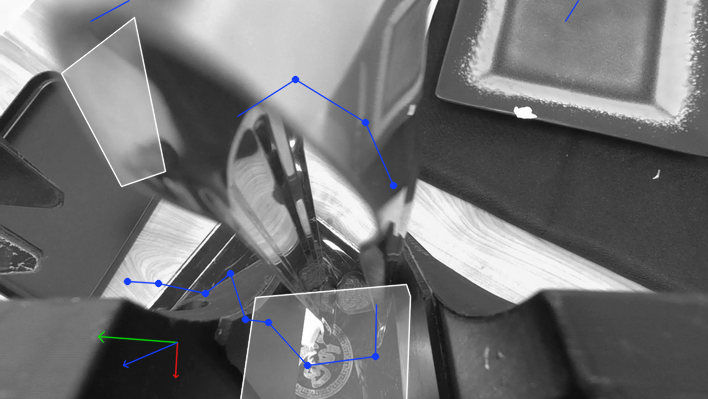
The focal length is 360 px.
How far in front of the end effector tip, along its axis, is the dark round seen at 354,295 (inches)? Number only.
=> 1.1
